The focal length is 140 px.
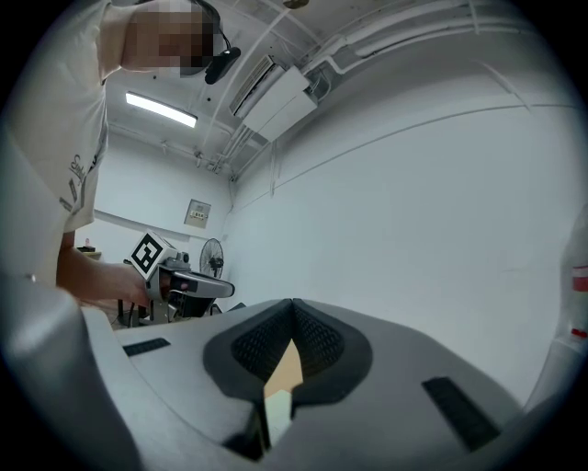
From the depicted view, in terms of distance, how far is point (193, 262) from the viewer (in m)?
2.46

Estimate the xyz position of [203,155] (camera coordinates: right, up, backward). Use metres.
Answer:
(-1.711, 1.419, -2.122)

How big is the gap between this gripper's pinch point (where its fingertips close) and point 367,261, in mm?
788

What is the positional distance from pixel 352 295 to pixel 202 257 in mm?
2400

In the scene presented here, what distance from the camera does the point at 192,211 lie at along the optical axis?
98.27 inches

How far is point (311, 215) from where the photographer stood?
1177 mm

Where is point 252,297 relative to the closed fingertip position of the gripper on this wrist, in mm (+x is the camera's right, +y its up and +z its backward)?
(-521, -747, -1462)

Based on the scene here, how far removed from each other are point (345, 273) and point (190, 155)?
3.43 meters

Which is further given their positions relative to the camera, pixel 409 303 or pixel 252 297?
pixel 252 297

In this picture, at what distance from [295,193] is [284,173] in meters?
0.48

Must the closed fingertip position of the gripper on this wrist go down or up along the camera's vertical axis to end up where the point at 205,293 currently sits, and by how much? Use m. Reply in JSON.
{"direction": "down", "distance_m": 0.049}

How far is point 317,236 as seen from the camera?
107.9cm

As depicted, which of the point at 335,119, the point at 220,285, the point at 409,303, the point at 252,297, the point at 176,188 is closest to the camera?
the point at 220,285

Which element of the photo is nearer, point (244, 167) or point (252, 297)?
point (252, 297)

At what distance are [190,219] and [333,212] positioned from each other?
284.6 centimetres

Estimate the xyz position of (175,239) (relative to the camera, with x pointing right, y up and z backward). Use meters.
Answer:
(-2.405, -0.150, -2.267)

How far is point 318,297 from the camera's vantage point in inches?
36.59

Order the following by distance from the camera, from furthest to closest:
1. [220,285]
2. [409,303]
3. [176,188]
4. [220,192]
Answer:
[220,192] → [176,188] → [409,303] → [220,285]

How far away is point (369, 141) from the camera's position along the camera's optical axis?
2.964 feet

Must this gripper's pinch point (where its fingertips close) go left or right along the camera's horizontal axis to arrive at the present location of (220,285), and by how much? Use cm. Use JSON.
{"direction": "left", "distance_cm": 12.2}

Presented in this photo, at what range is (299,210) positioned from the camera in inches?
51.85

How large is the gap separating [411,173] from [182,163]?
12.226 feet

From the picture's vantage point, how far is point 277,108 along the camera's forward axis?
1278 mm

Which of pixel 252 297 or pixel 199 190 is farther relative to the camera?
pixel 199 190

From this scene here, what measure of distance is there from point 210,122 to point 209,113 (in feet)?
0.75

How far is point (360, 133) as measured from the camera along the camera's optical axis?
983mm

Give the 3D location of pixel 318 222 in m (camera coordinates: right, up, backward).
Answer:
(0.185, 0.081, -1.108)
